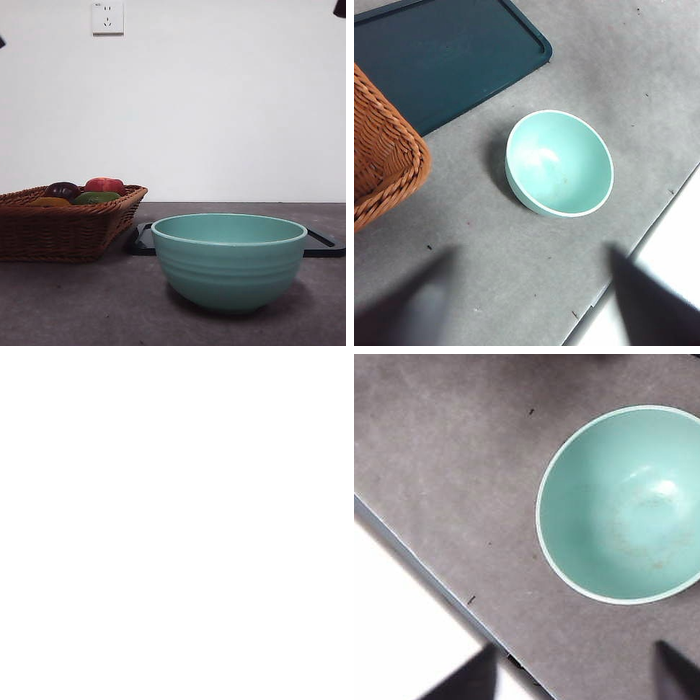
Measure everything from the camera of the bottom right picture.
> What is the fingertip distance to the bowl near (x=638, y=502) in meters? A rough figure will do.
Approx. 0.21 metres.
